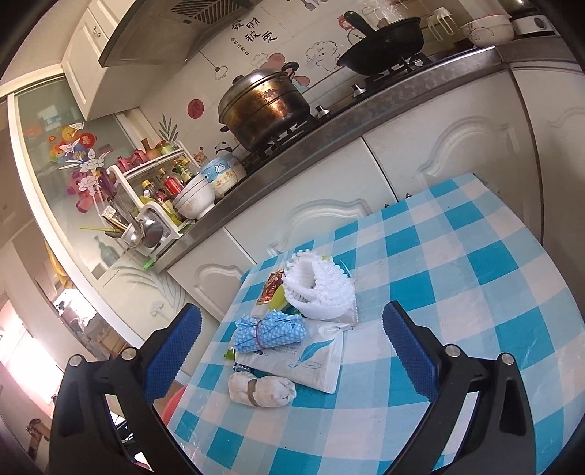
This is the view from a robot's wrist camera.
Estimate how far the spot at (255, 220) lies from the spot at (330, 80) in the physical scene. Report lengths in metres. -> ~0.665 m
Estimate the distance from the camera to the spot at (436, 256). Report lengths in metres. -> Close to 0.259 m.
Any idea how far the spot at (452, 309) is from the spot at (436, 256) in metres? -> roughly 0.091 m
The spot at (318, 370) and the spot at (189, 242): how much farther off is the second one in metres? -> Approximately 0.409 m.
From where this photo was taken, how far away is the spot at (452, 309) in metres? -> Looks like 0.188 m.
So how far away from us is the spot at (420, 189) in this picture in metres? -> 0.409 m from the camera.
